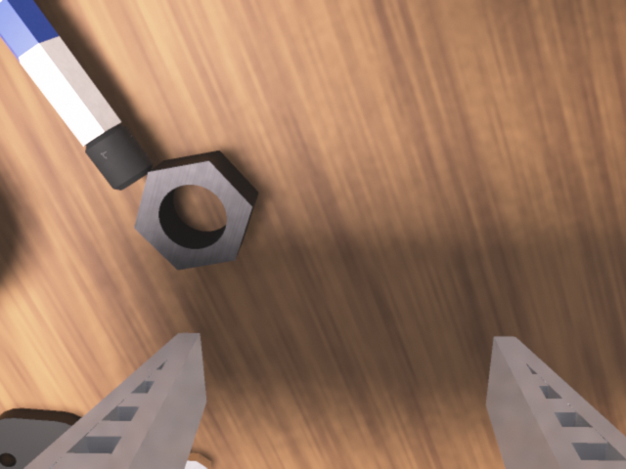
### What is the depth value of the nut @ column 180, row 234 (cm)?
About 11.1 cm.

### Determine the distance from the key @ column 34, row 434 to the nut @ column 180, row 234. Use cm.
About 6.1 cm.

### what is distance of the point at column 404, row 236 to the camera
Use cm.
About 11.6 cm.

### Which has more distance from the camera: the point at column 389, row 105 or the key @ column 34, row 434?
The key @ column 34, row 434.

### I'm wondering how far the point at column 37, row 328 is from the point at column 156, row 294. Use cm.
About 2.8 cm.

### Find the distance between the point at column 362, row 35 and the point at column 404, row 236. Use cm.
About 4.0 cm.

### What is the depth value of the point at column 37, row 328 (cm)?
About 12.6 cm.

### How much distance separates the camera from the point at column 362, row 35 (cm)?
About 10.4 cm.

